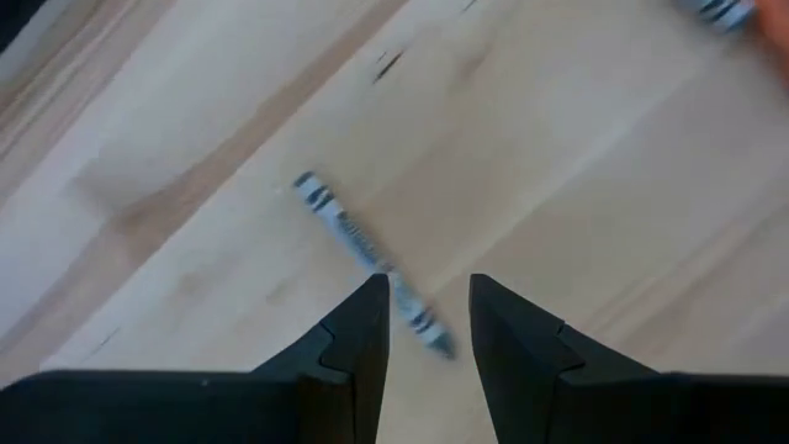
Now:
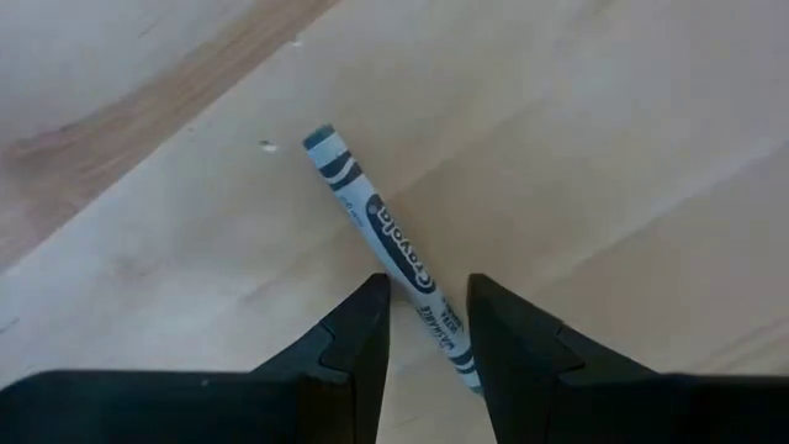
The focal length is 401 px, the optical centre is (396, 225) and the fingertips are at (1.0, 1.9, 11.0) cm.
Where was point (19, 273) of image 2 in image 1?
[122, 295]
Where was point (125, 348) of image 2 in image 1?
[189, 345]
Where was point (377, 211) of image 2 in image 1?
[344, 222]
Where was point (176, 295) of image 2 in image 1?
[221, 300]
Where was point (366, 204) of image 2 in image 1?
[336, 218]
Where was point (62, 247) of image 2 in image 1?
[148, 274]
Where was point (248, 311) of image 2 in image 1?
[270, 308]
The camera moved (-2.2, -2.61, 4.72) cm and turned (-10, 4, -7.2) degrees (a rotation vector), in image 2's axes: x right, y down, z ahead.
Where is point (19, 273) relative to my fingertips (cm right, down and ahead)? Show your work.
In image 1: (122, 295)
Lens distortion: small
Corrected for the turn = (122, 295) rotated by (10, -4, 7.2) degrees = (79, 188)
Parallax in y = 188 − 273 = -85 px
Pixels from centre = 188 − 225 = -37 px
Depth = (focal length × move down − pixels from centre × move ahead) ÷ parallax = (401 × (-2.61) − (-37) × 4.72) ÷ (-85) = (-1046.61 − (-174.64)) ÷ (-85) = -871.97 ÷ (-85) = 10.3 cm
Right of the camera = (x − centre x) × depth ÷ focal length = (19 − 396) × 10.3 ÷ 401 = -9.7 cm
Down from the camera = (y − centre y) × depth ÷ focal length = (273 − 225) × 10.3 ÷ 401 = 1.2 cm
From the fingertips = (right, down, depth) − fingertips = (-9.7, 1.2, 10.3) − (1.0, 1.9, 11.0) = (-10.7, -0.7, -0.7) cm
Is that point where the fingertips would close? no
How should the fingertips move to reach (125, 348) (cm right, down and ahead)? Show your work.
In image 1: (189, 345)
Lens distortion: small
Corrected for the turn = (189, 345) rotated by (10, -4, 7.2) degrees = (150, 247)
Parallax in y = 247 − 348 = -101 px
Pixels from centre = 247 − 225 = 22 px
Depth = (focal length × move down − pixels from centre × move ahead) ÷ parallax = (401 × (-2.61) − 22 × 4.72) ÷ (-101) = (-1046.61 − 103.84) ÷ (-101) = -1150.45 ÷ (-101) = 11.4 cm
Right of the camera = (x − centre x) × depth ÷ focal length = (125 − 396) × 11.4 ÷ 401 = -7.7 cm
Down from the camera = (y − centre y) × depth ÷ focal length = (348 − 225) × 11.4 ÷ 401 = 3.5 cm
From the fingertips = (right, down, depth) − fingertips = (-7.7, 3.5, 11.4) − (1.0, 1.9, 11.0) = (-8.7, 1.6, 0.4) cm
Is that point where the fingertips would close? no
